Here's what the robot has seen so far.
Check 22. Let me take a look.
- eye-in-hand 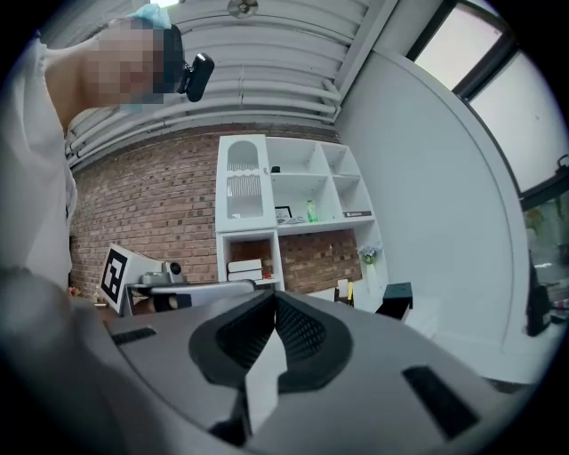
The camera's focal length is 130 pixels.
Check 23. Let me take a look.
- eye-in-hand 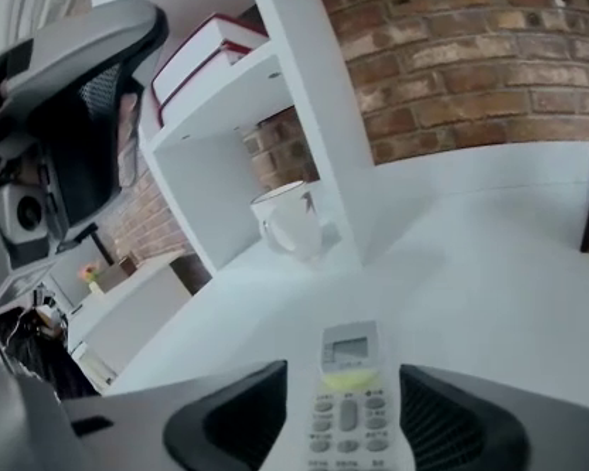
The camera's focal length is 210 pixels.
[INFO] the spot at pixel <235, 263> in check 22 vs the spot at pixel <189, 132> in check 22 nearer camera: the spot at pixel <235, 263> in check 22
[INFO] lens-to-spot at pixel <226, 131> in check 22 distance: 46.4 inches
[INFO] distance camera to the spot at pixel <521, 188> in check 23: 9.9 inches
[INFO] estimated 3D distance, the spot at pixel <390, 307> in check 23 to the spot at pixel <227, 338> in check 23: 7.1 inches
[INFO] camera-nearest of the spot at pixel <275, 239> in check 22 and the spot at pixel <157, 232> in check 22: the spot at pixel <275, 239> in check 22
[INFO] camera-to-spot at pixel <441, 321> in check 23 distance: 5.3 inches
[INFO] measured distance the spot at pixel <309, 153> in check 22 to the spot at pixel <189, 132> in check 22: 50.1 inches
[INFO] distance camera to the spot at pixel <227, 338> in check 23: 9.0 inches
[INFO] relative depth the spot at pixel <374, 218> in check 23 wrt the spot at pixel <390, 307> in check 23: 6.4 inches
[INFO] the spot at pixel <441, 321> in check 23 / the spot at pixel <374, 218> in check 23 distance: 8.8 inches
